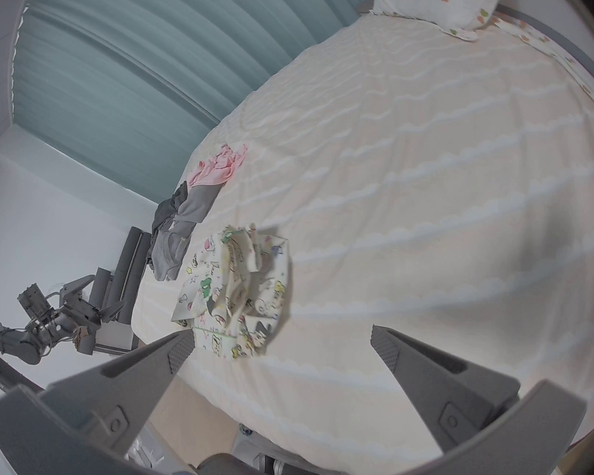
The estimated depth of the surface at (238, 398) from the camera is 23.3 centimetres.
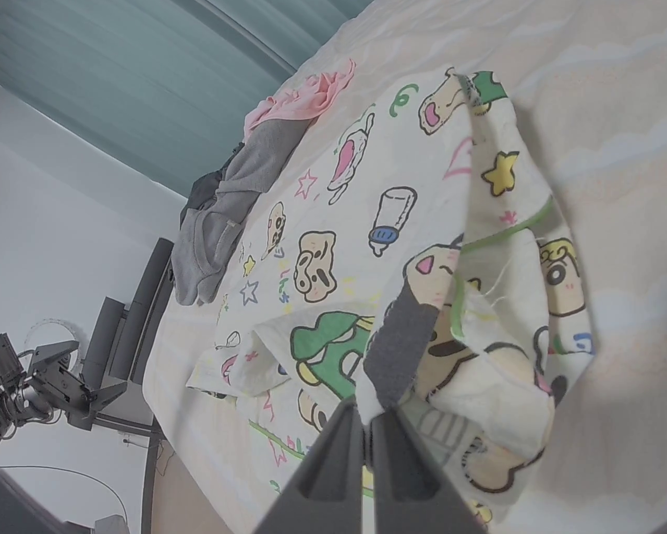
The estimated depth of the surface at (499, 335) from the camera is 7.2 centimetres.
